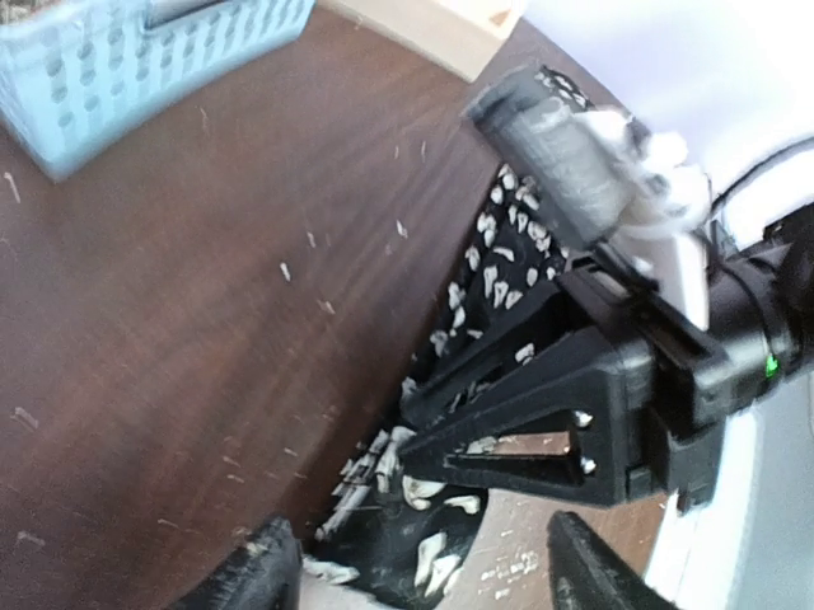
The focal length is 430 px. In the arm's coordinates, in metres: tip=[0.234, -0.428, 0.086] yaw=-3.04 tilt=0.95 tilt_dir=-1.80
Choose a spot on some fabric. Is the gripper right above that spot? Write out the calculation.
Fabric: at (397, 539)
Going straight down, the gripper lands at: (365, 526)
Error right in the image: about 0.011 m
Error up in the image: about -0.004 m
Image right, in the arm's axes = (cos(yaw), sin(yaw)) = (cos(-3.04), sin(-3.04)) = (-0.995, -0.101)
Image up, in the arm's axes = (-sin(yaw), cos(yaw)) = (0.101, -0.995)
Move = error right * image right + error up * image up = 0.011 * (-0.995, -0.101) + (-0.004) * (0.101, -0.995) = (-0.011, 0.003) m
Goal = tip + move = (0.234, -0.428) + (-0.011, 0.003) = (0.223, -0.425) m
Distance to move = sqrt((-0.011)^2 + 0.003^2) = 0.011 m
Lined up (within 0.02 m)? 0.011 < 0.02, so yes
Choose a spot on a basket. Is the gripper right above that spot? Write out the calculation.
Basket: at (89, 70)
Going straight down, the gripper lands at: (365, 526)
Error right in the image: about -0.144 m
Error up in the image: about 0.152 m
Image right, in the arm's axes = (cos(yaw), sin(yaw)) = (cos(-3.04), sin(-3.04)) = (-0.995, -0.101)
Image up, in the arm's axes = (-sin(yaw), cos(yaw)) = (0.101, -0.995)
Move = error right * image right + error up * image up = -0.144 * (-0.995, -0.101) + 0.152 * (0.101, -0.995) = (0.159, -0.137) m
Goal = tip + move = (0.234, -0.428) + (0.159, -0.137) = (0.393, -0.565) m
Distance to move = sqrt(0.159^2 + (-0.137)^2) = 0.210 m
Lined up (within 0.02 m)? 0.210 >= 0.02, so no
